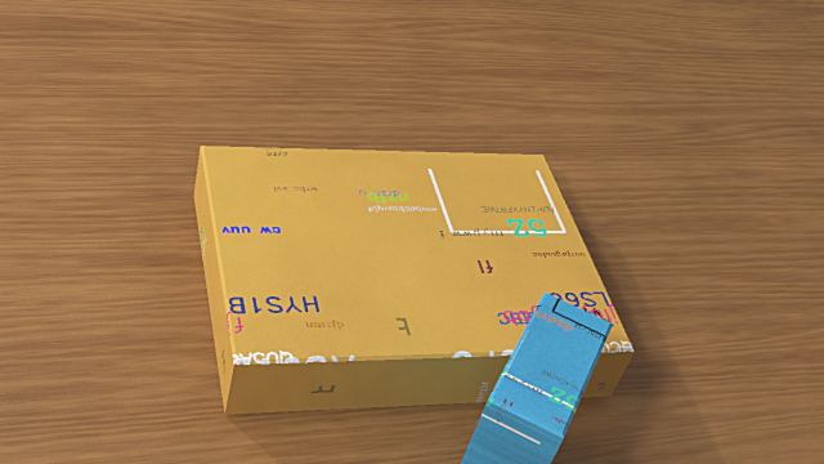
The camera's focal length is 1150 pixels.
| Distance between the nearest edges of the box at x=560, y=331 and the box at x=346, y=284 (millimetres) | 9 mm |
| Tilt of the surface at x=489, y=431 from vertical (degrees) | 0° |
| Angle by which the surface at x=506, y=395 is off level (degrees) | 0° |
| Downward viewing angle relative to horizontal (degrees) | 41° |
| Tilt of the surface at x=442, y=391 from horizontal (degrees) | 90° |
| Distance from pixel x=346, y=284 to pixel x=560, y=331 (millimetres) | 71 mm |
